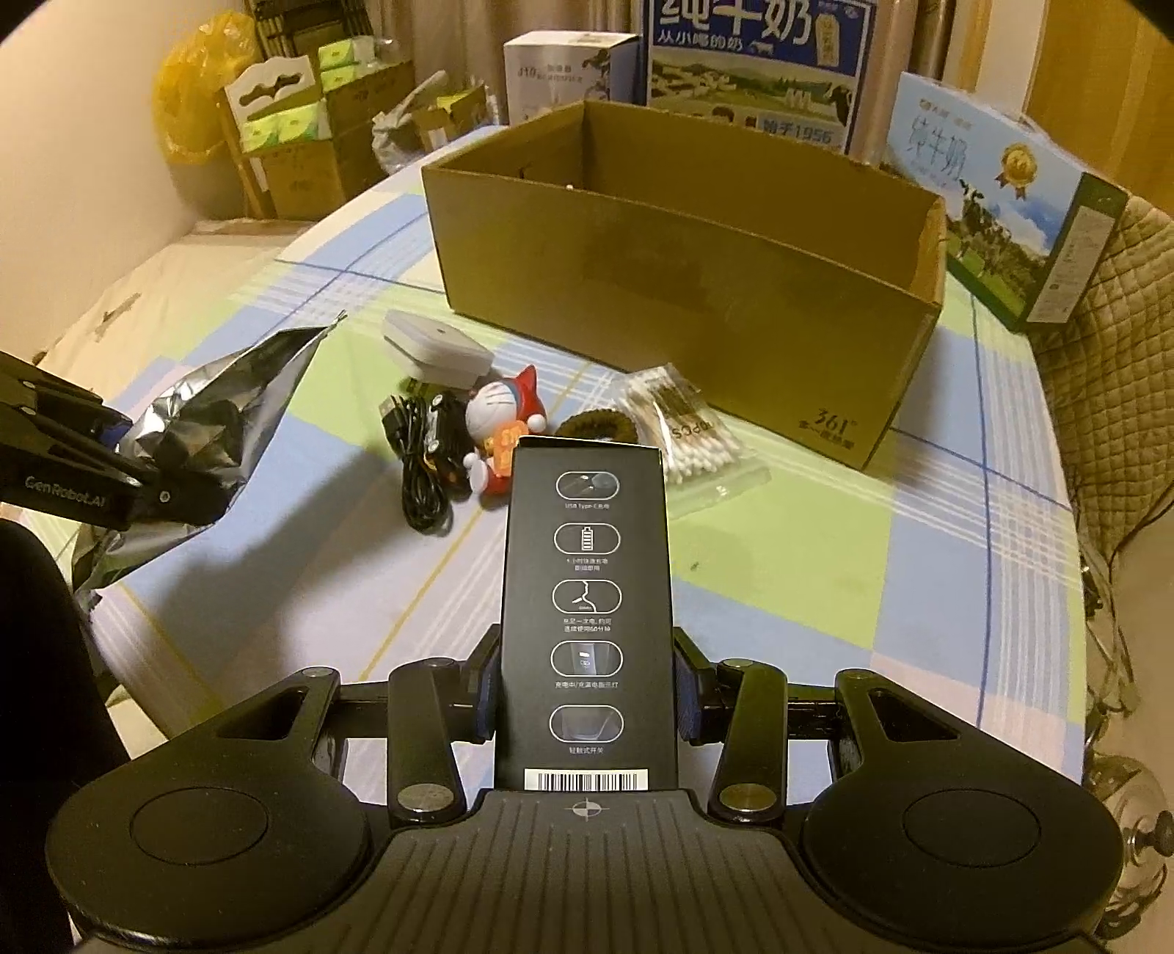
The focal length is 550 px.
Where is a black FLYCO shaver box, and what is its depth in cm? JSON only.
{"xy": [585, 713], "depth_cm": 10.7}
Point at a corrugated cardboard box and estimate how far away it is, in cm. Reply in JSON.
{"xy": [629, 236], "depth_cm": 27.5}
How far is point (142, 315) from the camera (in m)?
0.97
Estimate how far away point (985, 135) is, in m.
0.34
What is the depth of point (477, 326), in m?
0.40
